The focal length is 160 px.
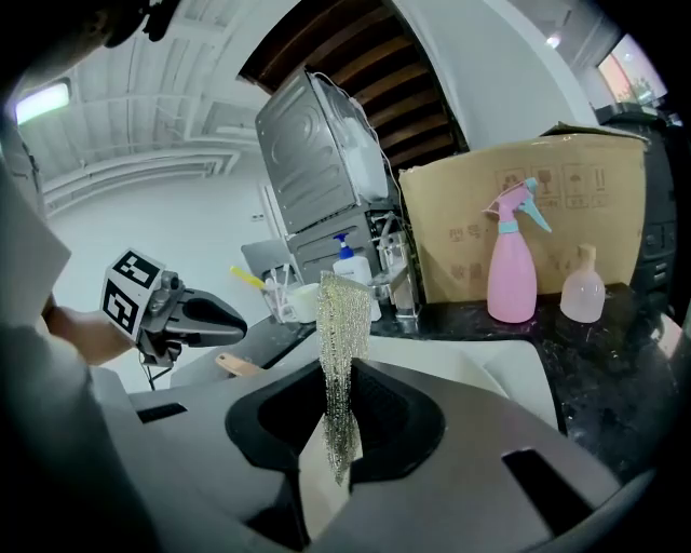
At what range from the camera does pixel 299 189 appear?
0.738m

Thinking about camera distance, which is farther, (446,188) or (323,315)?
(446,188)

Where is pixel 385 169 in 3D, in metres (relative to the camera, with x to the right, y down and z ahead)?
(0.236, -0.581, 0.786)

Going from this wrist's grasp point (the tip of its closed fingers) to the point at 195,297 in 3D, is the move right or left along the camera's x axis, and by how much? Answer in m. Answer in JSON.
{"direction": "left", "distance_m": 0.209}

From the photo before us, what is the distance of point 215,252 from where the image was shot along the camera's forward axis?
1.682 metres

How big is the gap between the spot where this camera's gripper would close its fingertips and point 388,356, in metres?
0.202

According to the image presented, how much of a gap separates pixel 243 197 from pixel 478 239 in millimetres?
2652

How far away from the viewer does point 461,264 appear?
0.899ft

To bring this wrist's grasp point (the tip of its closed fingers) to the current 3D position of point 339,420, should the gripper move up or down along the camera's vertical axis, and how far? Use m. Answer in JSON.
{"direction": "down", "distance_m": 0.045}

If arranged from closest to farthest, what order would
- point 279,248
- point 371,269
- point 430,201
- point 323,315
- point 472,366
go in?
1. point 323,315
2. point 472,366
3. point 430,201
4. point 371,269
5. point 279,248

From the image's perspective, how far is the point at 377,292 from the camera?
0.718 ft

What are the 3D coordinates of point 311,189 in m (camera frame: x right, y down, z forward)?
(-0.146, -0.399, 0.703)

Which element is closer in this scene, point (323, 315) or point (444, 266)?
point (323, 315)

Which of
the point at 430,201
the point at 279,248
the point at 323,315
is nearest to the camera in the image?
the point at 323,315

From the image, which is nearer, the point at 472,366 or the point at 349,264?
the point at 472,366

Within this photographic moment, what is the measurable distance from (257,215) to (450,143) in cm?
268.7

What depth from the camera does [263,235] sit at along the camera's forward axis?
7.279ft

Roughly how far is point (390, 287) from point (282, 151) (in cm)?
91.3

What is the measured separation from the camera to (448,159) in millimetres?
207

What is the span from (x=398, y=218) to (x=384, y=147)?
141.9 centimetres

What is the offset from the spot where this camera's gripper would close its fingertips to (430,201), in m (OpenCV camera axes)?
(0.164, -0.186, 0.153)

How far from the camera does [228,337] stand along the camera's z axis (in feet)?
0.590

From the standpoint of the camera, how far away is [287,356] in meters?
0.333

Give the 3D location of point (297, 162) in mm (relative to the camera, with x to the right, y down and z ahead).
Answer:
(-221, -549, 689)

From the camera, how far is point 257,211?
7.116ft

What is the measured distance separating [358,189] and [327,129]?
30.7 centimetres

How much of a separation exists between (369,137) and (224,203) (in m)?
2.044
